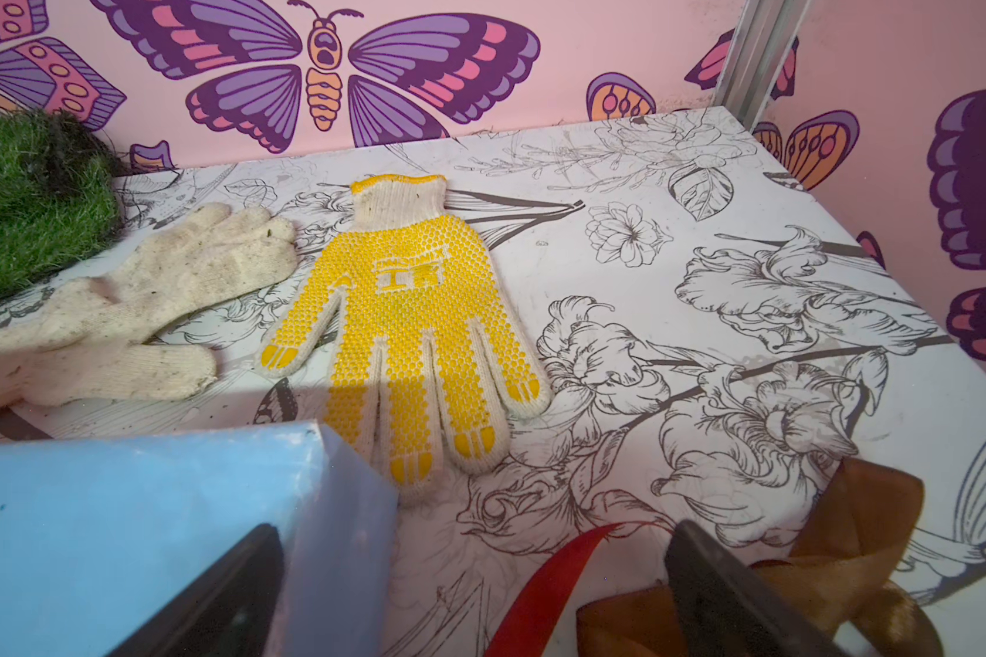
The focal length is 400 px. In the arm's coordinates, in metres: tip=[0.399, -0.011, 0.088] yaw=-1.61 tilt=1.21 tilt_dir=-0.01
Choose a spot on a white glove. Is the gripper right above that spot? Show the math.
White glove: at (119, 317)
Going straight down, the gripper lands at: (490, 610)
Offset right in the picture ≈ -0.236 m
Offset up in the picture ≈ 0.146 m
Picture right, in the arm's axes = (cos(yaw), sin(yaw)) = (cos(-1.61), sin(-1.61)) = (-0.039, -0.999)
Picture up, in the arm's axes = (-sin(yaw), cos(yaw)) = (0.999, -0.039)
Move = offset right * picture right + offset up * picture up = -0.236 * (-0.039, -0.999) + 0.146 * (0.999, -0.039) = (0.155, 0.230) m
New position = tip + move = (0.399, -0.011) + (0.155, 0.230) = (0.554, 0.219) m
Distance to move = sqrt(0.155^2 + 0.230^2) = 0.277 m
Lined up (within 0.02 m)? 0.277 >= 0.02, so no
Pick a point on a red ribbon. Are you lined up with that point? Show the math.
Red ribbon: at (540, 598)
Going straight down, the gripper lands at: (490, 610)
Offset right in the picture ≈ 0.019 m
Offset up in the picture ≈ 0.002 m
Picture right, in the arm's axes = (cos(yaw), sin(yaw)) = (cos(-1.61), sin(-1.61)) = (-0.039, -0.999)
Picture up, in the arm's axes = (-sin(yaw), cos(yaw)) = (0.999, -0.039)
Move = offset right * picture right + offset up * picture up = 0.019 * (-0.039, -0.999) + 0.002 * (0.999, -0.039) = (0.001, -0.019) m
New position = tip + move = (0.399, -0.011) + (0.001, -0.019) = (0.400, -0.030) m
Distance to move = sqrt(0.001^2 + (-0.019)^2) = 0.019 m
Lined up (within 0.02 m)? 0.019 < 0.02, so yes
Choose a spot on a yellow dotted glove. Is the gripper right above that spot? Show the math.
Yellow dotted glove: at (412, 330)
Going straight down, the gripper lands at: (490, 610)
Offset right in the picture ≈ -0.043 m
Offset up in the picture ≈ 0.127 m
Picture right, in the arm's axes = (cos(yaw), sin(yaw)) = (cos(-1.61), sin(-1.61)) = (-0.039, -0.999)
Picture up, in the arm's axes = (-sin(yaw), cos(yaw)) = (0.999, -0.039)
Move = offset right * picture right + offset up * picture up = -0.043 * (-0.039, -0.999) + 0.127 * (0.999, -0.039) = (0.129, 0.038) m
New position = tip + move = (0.399, -0.011) + (0.129, 0.038) = (0.528, 0.027) m
Distance to move = sqrt(0.129^2 + 0.038^2) = 0.134 m
Lined up (within 0.02 m)? 0.134 >= 0.02, so no
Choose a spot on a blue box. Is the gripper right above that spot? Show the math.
Blue box: at (102, 524)
Going straight down, the gripper lands at: (490, 610)
Offset right in the picture ≈ -0.099 m
Offset up in the picture ≈ 0.006 m
Picture right, in the arm's axes = (cos(yaw), sin(yaw)) = (cos(-1.61), sin(-1.61)) = (-0.039, -0.999)
Picture up, in the arm's axes = (-sin(yaw), cos(yaw)) = (0.999, -0.039)
Move = offset right * picture right + offset up * picture up = -0.099 * (-0.039, -0.999) + 0.006 * (0.999, -0.039) = (0.010, 0.099) m
New position = tip + move = (0.399, -0.011) + (0.010, 0.099) = (0.409, 0.088) m
Distance to move = sqrt(0.010^2 + 0.099^2) = 0.100 m
Lined up (within 0.02 m)? 0.100 >= 0.02, so no
